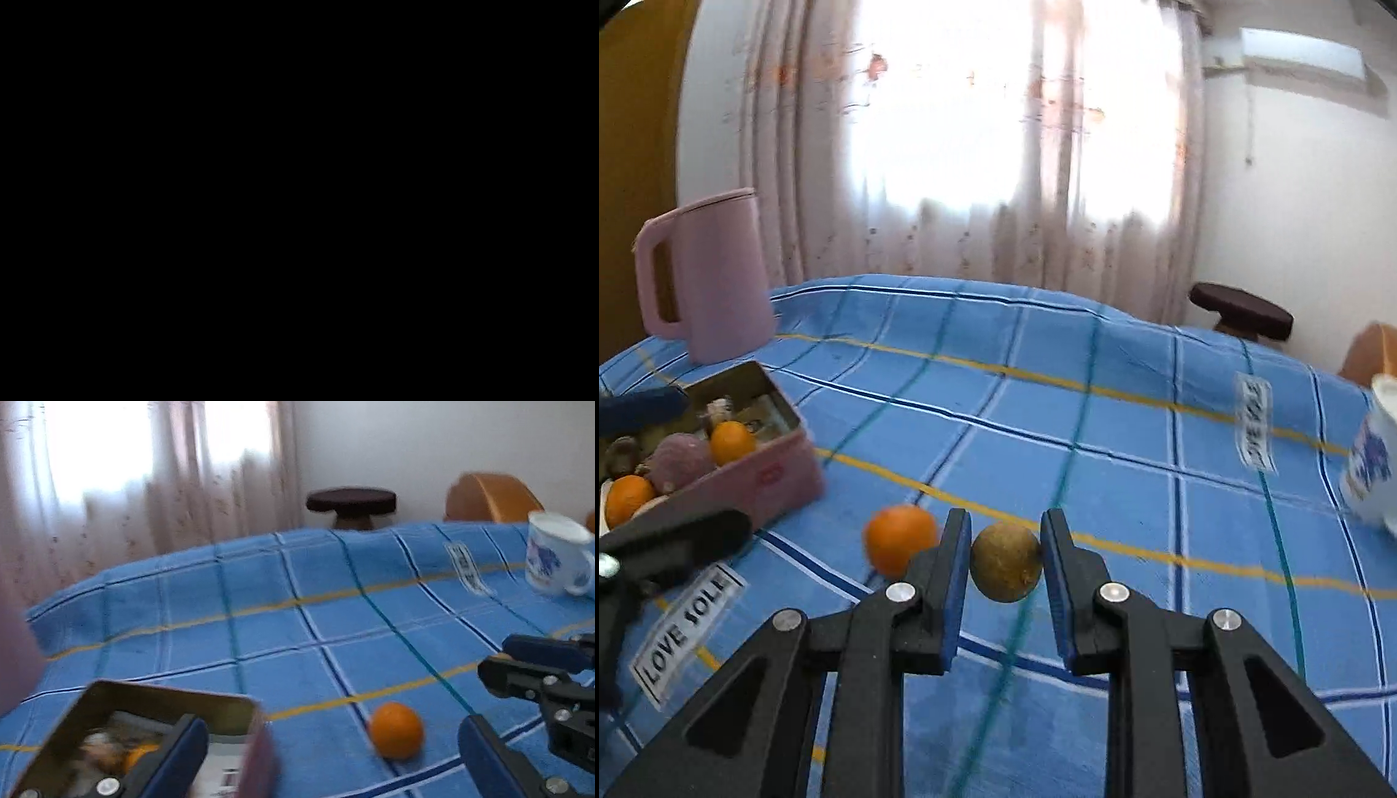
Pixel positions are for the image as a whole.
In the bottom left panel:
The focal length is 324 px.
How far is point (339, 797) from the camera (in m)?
0.172
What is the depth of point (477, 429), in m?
1.906
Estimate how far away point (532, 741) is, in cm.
18.9
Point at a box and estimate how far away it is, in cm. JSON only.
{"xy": [235, 704], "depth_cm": 18.5}
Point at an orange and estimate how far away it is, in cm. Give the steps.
Pixel: (396, 730)
Edges: (372, 744), (422, 719)
Span in the image = √((422 − 372)² + (744 − 719)²) = 56 px
Physical span ≈ 3.4 cm
Depth = focal length × physical span / span in the image = 324 × 3.4 / 56 = 19.7 cm
